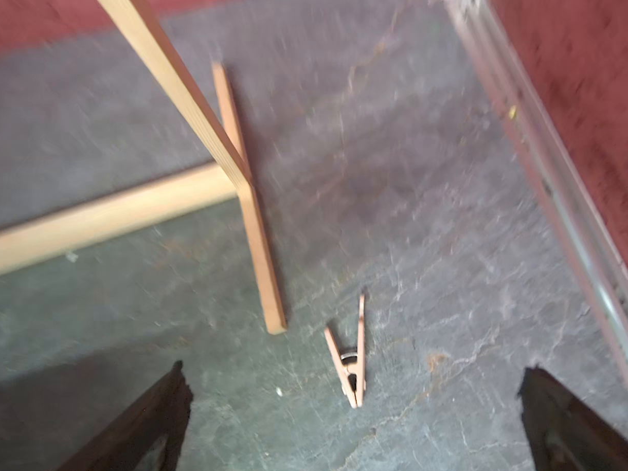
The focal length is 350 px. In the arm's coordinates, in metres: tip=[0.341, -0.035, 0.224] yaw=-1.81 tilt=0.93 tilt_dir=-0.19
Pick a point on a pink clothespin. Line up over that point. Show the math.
Pink clothespin: pixel (353, 362)
Where the gripper would land: (369, 384)
Offset right in the image ≈ -0.013 m
Offset up in the image ≈ 0.015 m
Image right, in the arm's axes = (cos(yaw), sin(yaw)) = (cos(-1.81), sin(-1.81)) = (-0.237, -0.972)
Image up, in the arm's axes = (-sin(yaw), cos(yaw)) = (0.972, -0.237)
Move = offset right × image right + offset up × image up = -0.013 × (-0.237, -0.972) + 0.015 × (0.972, -0.237) = (0.018, 0.009) m
Target = tip + move = (0.341, -0.035) + (0.018, 0.009) = (0.359, -0.026) m
Length of the move = √(0.018² + 0.009²) = 0.02012 m
Lined up to begin with (within 0.02 m)? 0.02012 ≥ 0.02, so no
